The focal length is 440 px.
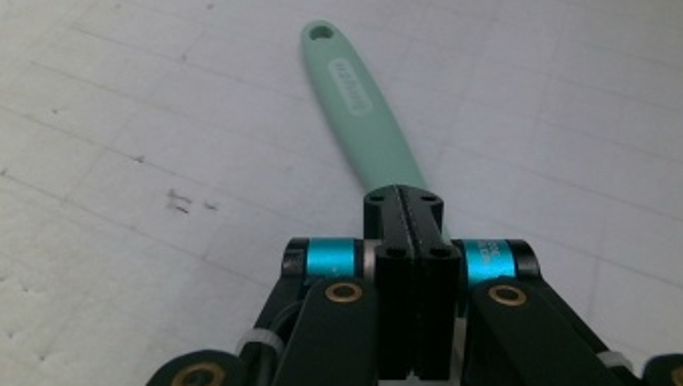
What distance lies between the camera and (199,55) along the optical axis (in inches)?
6.06

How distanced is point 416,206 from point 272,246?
45mm

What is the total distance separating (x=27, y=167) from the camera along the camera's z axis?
13.4cm

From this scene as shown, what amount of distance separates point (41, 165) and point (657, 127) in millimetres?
187

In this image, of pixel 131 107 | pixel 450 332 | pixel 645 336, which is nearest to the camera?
pixel 450 332

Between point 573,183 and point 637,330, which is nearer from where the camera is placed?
point 637,330

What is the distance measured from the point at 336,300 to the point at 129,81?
0.122m

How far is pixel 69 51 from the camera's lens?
0.158 meters

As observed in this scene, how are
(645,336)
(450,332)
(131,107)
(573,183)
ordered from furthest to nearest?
(131,107), (573,183), (645,336), (450,332)

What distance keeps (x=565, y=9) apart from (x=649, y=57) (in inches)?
1.32

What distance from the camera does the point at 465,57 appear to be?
14.7 centimetres

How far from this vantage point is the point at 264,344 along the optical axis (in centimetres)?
6.3

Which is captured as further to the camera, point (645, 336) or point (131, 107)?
point (131, 107)

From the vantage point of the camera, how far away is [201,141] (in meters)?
0.135

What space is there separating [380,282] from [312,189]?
0.181 ft

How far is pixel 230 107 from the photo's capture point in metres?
0.141

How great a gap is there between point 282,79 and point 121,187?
0.196ft

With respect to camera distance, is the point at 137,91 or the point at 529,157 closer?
the point at 529,157

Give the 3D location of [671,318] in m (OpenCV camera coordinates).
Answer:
(0.080, 0.031, 0.101)

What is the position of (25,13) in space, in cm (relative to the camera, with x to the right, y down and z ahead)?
(-12.0, -6.8, 17.0)

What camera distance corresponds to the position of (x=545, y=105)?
135 mm

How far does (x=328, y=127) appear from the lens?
13.5 cm

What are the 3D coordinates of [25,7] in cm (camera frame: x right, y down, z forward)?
(-12.1, -7.1, 17.2)
